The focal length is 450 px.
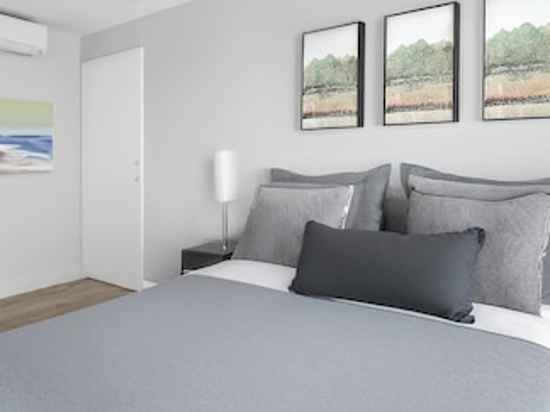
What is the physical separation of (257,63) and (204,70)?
1.58 feet

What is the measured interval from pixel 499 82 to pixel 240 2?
5.73 feet

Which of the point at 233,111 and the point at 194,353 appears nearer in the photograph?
the point at 194,353

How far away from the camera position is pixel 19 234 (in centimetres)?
368

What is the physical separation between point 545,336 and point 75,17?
3768 millimetres

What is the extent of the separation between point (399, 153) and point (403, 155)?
2 cm

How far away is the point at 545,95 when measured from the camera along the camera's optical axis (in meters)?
2.34

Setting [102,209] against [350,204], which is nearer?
[350,204]

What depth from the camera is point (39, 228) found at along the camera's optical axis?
386 centimetres

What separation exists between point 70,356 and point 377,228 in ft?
5.51

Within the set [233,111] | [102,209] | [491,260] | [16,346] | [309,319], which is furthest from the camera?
[102,209]

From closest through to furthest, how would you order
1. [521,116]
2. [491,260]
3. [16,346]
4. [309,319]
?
[16,346]
[309,319]
[491,260]
[521,116]

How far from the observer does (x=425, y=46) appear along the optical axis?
255cm

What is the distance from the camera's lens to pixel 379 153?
9.05 feet

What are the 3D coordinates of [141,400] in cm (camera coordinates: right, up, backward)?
(-32, -46, -106)

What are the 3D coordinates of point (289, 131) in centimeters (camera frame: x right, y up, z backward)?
(7, 51, -305)

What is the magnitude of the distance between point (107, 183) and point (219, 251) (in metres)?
1.70

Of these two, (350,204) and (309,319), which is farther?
(350,204)

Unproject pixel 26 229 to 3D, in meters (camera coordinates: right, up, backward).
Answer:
(-2.28, -0.23, -3.74)

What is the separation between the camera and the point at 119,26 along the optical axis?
12.4 feet

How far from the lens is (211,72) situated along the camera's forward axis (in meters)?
3.34

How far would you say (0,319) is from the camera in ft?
10.1

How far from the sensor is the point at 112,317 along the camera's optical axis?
1570 mm
